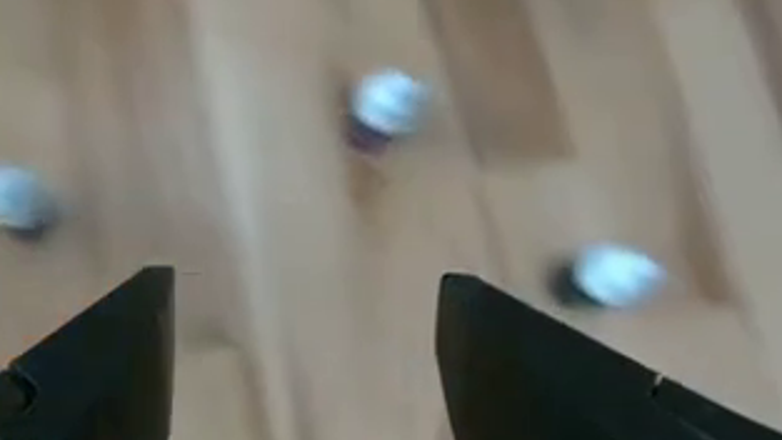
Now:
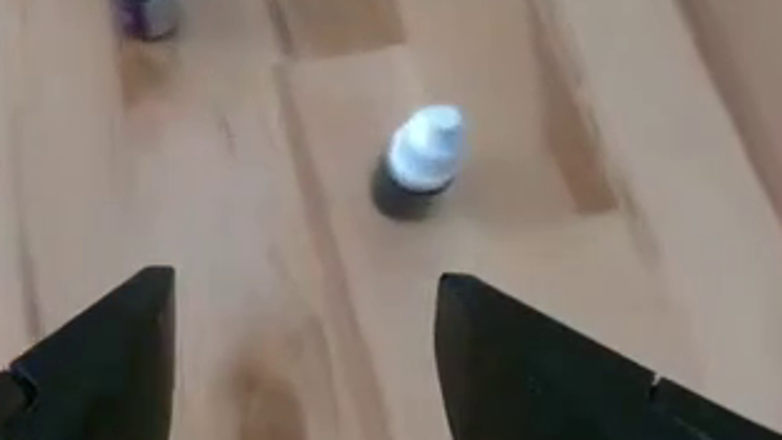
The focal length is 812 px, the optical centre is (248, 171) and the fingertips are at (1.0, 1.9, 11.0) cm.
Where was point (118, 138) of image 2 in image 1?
[354, 241]
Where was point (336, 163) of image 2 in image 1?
[524, 265]
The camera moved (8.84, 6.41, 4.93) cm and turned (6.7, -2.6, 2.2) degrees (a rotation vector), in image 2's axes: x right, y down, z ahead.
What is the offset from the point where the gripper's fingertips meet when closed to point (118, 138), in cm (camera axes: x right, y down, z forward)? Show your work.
Same point in image 1: (354, 241)
Lens distortion: small
With the camera's turn undone = (354, 241) rotated by (-6.7, 2.6, -2.2) degrees = (398, 334)
Parallax in x = 398 - 118 = 280 px
Pixels from centre = 398 - 248 = 150 px
Depth = (focal length * move right - pixels from centre * move ahead) / parallax = (812 * 8.84 - 150 * 4.93) / 280 = (7178.08 - 739.5) / 280 = 6438.58 / 280 = 23.0 cm
Right of the camera = (x - centre x) * depth / focal length = (118 - 248) * 23.0 / 812 = -3.7 cm
Down from the camera = (y - centre y) * depth / focal length = (138 - 171) * 23.0 / 812 = -0.9 cm
Offset = (right, down, depth) - fingertips = (-3.7, -0.9, 23.0) - (1.0, 1.9, 11.0) = (-4.7, -2.8, 12.0) cm
If I closed now, would that point be between the fingertips? no
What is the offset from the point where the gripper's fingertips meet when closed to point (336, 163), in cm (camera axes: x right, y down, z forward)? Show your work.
Same point in image 1: (524, 265)
Lens distortion: small
With the camera's turn undone = (524, 265) rotated by (-6.7, 2.6, -2.2) degrees = (577, 354)
Parallax in x = 577 - 336 = 241 px
Pixels from centre = 577 - 248 = 329 px
Depth = (focal length * move right - pixels from centre * move ahead) / parallax = (812 * 8.84 - 329 * 4.93) / 241 = (7178.08 - 1621.97) / 241 = 5556.11 / 241 = 23.1 cm
Right of the camera = (x - centre x) * depth / focal length = (336 - 248) * 23.1 / 812 = 2.5 cm
Down from the camera = (y - centre y) * depth / focal length = (163 - 171) * 23.1 / 812 = -0.2 cm
Offset = (right, down, depth) - fingertips = (2.5, -0.2, 23.1) - (1.0, 1.9, 11.0) = (1.5, -2.1, 12.1) cm
If I closed now, would that point be between the fingertips? no
